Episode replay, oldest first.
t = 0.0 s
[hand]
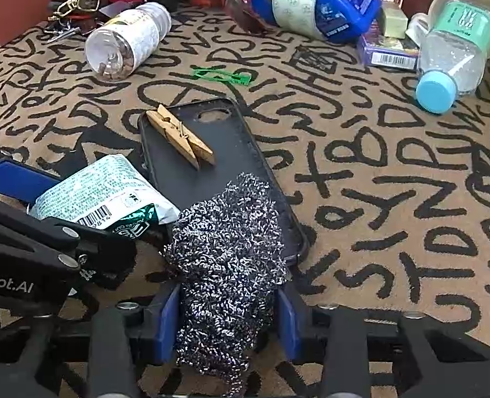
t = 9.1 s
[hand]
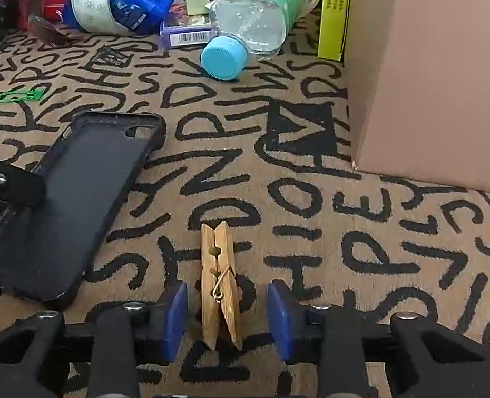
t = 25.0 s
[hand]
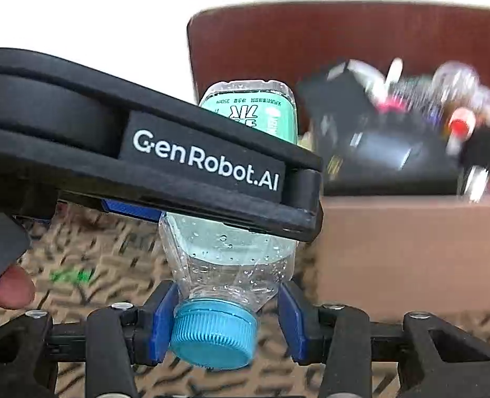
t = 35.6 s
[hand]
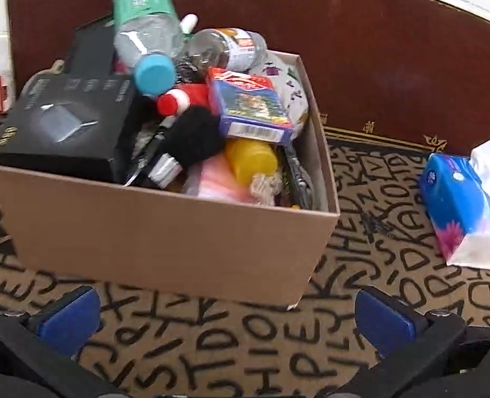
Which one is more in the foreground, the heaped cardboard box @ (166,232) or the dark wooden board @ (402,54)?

The heaped cardboard box is in front.

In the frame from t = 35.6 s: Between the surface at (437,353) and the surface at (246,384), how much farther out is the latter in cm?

The gap is 19.5 cm.

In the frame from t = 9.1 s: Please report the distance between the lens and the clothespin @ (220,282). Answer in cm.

Looks like 15.4 cm.

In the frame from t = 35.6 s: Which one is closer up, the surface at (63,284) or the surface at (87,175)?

The surface at (87,175) is in front.

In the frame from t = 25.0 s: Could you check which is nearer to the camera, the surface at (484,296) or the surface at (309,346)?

Looks like the surface at (309,346).

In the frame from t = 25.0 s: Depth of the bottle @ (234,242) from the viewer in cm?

12.2 cm, roughly.

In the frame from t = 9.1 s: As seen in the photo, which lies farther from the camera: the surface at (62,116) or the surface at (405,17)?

I'd go with the surface at (62,116).

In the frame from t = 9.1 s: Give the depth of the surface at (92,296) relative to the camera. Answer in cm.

About 15.8 cm.

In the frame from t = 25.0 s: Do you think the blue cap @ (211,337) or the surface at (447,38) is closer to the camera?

The blue cap @ (211,337) is nearer.

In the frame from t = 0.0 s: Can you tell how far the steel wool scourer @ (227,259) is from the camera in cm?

Looks like 13.3 cm.

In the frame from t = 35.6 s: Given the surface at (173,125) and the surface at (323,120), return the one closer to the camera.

Should be the surface at (173,125).

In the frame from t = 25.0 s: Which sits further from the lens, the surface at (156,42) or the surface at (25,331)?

The surface at (156,42).

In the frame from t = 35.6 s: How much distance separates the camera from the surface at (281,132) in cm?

That's 28.8 cm.

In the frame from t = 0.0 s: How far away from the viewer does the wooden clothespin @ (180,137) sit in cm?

Estimated at 22.7 cm.

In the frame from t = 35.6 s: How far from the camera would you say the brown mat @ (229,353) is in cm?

28.5 cm.

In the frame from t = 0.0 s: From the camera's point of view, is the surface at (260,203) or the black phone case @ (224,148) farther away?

The black phone case @ (224,148) lies farther out.

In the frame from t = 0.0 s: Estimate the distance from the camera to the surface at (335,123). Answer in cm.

Depth: 26.2 cm.

